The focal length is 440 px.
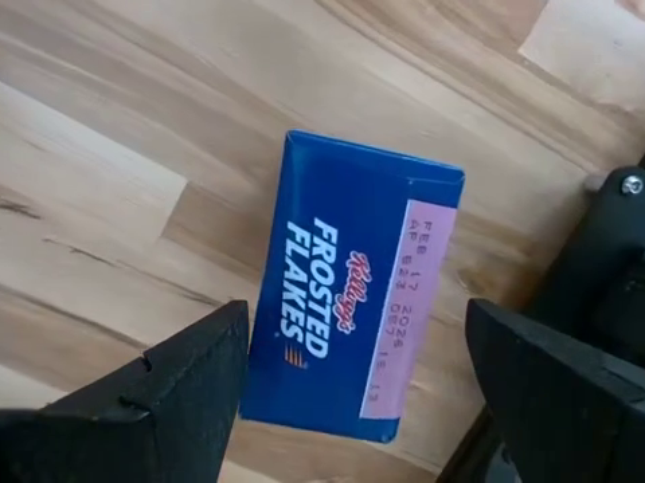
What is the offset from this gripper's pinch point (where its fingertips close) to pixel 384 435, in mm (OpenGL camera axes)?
(5, -31, -2)

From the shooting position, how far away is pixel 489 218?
0.23 metres

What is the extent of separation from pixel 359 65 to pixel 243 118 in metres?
0.06

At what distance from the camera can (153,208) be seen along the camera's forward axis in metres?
0.22

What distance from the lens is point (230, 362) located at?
0.297 ft

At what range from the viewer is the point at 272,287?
104mm

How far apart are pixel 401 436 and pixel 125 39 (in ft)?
0.84

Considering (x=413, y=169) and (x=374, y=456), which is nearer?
(x=413, y=169)

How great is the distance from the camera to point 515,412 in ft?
0.27

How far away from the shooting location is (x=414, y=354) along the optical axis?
11.0 centimetres

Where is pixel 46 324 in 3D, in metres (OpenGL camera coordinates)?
(-0.144, -0.043, -0.226)

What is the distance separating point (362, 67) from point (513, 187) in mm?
100

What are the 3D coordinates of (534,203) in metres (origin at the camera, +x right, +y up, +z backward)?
(0.113, 0.020, -0.232)

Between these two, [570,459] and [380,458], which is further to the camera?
[380,458]

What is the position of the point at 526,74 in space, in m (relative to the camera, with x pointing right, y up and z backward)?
(0.102, 0.084, -0.218)

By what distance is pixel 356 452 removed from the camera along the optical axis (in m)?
0.25

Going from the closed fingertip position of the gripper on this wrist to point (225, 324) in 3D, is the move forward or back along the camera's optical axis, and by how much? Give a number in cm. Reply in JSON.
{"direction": "back", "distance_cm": 1.9}

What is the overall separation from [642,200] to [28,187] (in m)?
0.30

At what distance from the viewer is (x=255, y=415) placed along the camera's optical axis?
0.11 m

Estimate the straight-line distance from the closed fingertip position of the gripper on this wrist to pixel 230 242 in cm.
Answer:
13.0

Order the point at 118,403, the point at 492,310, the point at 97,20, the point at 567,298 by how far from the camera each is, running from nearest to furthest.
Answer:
1. the point at 118,403
2. the point at 492,310
3. the point at 97,20
4. the point at 567,298

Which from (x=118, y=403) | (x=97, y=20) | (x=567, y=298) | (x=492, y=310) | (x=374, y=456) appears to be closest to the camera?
(x=118, y=403)

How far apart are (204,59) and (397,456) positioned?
241 millimetres

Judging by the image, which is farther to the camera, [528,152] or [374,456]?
[374,456]

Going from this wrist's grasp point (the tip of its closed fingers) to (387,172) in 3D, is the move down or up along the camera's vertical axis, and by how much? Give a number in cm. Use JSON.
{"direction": "up", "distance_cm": 3.5}

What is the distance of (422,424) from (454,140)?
162 millimetres

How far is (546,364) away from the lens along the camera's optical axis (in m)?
0.07
